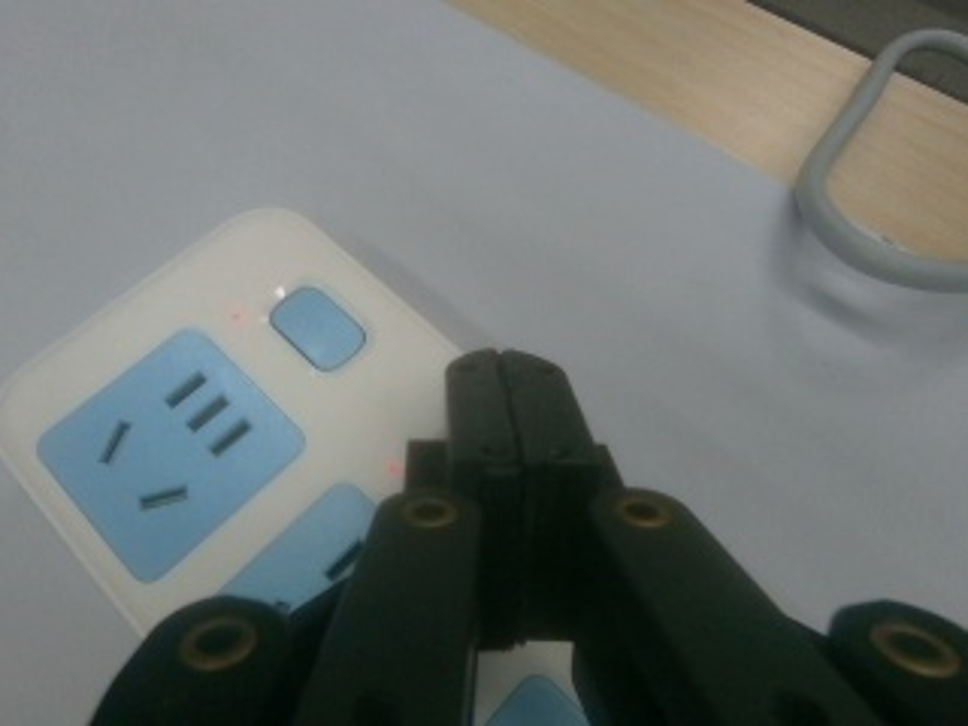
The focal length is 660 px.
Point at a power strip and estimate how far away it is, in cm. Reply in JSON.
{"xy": [207, 425], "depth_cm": 11.4}
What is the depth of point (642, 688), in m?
0.060
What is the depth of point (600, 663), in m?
0.071
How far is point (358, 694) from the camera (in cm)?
4.9
